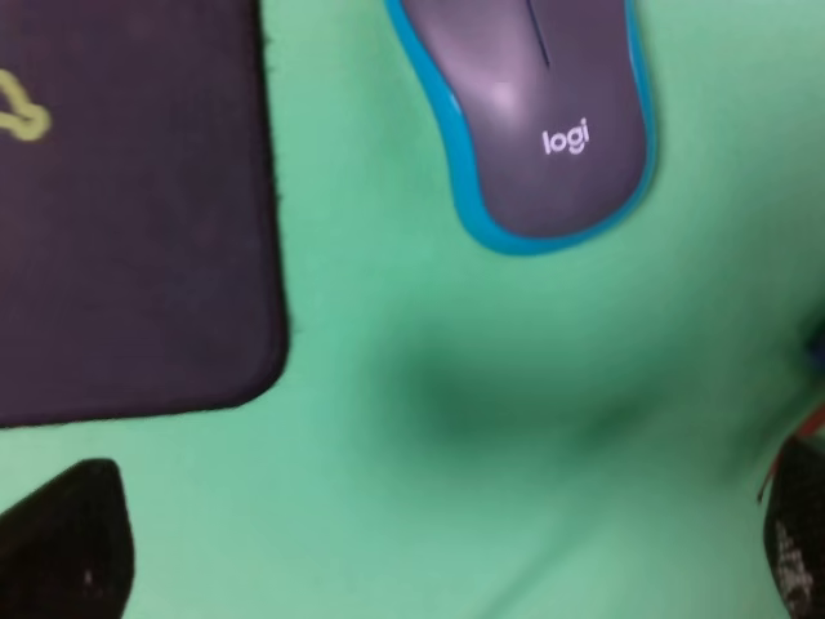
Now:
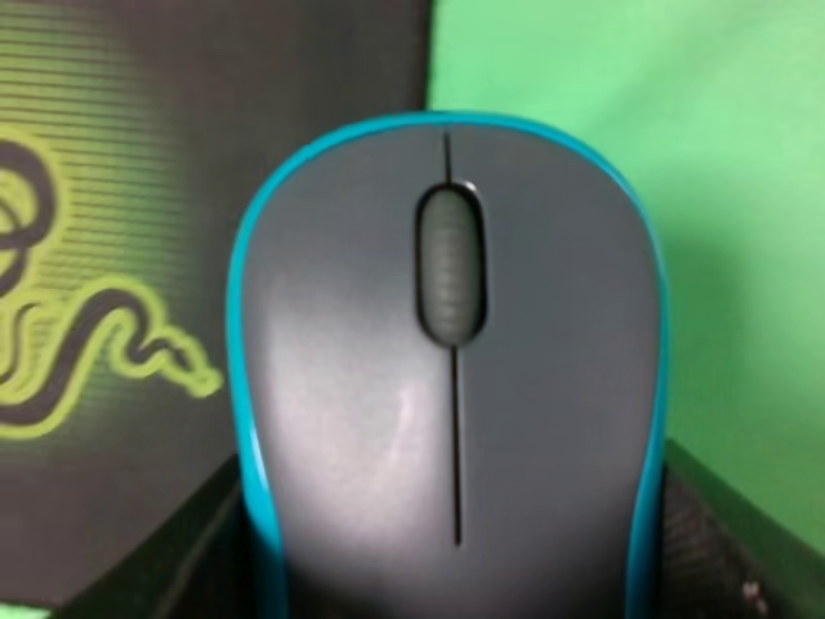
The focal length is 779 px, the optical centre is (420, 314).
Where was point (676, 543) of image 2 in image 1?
on the gripper
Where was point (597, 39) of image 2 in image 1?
out of view
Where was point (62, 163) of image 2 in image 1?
out of view
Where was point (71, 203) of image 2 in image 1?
out of view
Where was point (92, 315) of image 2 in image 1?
out of view
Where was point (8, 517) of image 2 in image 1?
out of view
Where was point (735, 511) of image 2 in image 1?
on the gripper
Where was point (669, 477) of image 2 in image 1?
on the gripper
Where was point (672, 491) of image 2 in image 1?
on the gripper
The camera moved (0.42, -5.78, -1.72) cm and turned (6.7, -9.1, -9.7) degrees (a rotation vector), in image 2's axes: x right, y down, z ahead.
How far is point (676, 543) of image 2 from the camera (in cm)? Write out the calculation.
In image 1: it moves with the camera, so can't triangulate
Depth by eye ≈ 11.4 cm
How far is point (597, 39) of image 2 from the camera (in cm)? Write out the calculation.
In image 1: out of view, so can't triangulate
Depth by eye ≈ 20.4 cm
